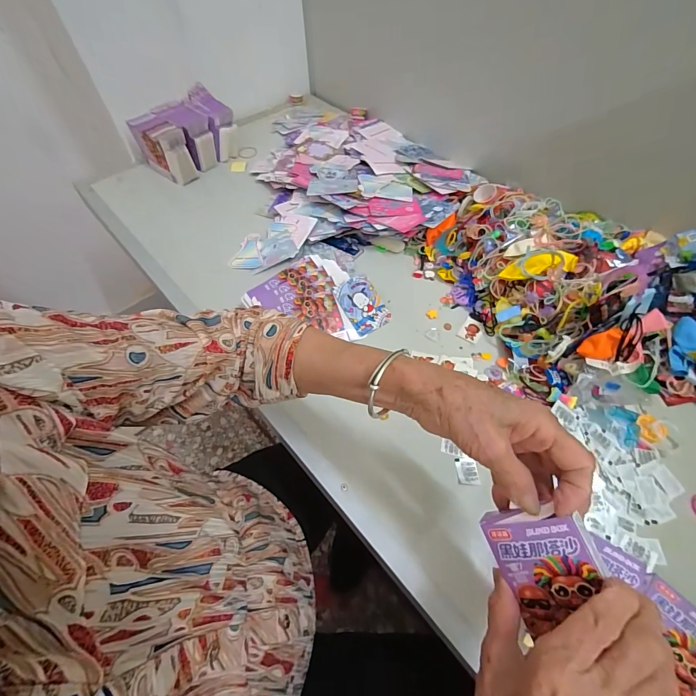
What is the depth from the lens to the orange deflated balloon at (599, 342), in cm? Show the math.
Edges: (576, 348), (617, 348)
Physical size across the view ≈ 5.0 cm
Apparent size = 617 − 576 = 41 px
Focal length ≈ 360 px
Depth = focal length × physical size ÷ apparent size = 360 × 5.0 ÷ 41 = 43.9 cm
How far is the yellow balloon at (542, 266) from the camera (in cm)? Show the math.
Edges: (498, 273), (578, 258)
Physical size across the view ≈ 11.1 cm
Apparent size = √((578 − 498)² + (273 − 258)²) = 81 px
Depth = focal length × physical size ÷ apparent size = 360 × 11.1 ÷ 81 = 49.3 cm
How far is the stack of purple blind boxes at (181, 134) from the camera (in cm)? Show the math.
Edges: (144, 157), (232, 111)
Physical size across the view ≈ 21.1 cm
Apparent size = √((232 − 144)² + (157 − 111)²) = 99 px
Depth = focal length × physical size ÷ apparent size = 360 × 21.1 ÷ 99 = 76.7 cm
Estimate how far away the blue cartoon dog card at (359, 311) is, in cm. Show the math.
Edges: (344, 280), (374, 331)
Physical size across the view ≈ 8.9 cm
Apparent size = √((374 − 344)² + (331 − 280)²) = 59 px
Depth = focal length × physical size ÷ apparent size = 360 × 8.9 ÷ 59 = 54.3 cm
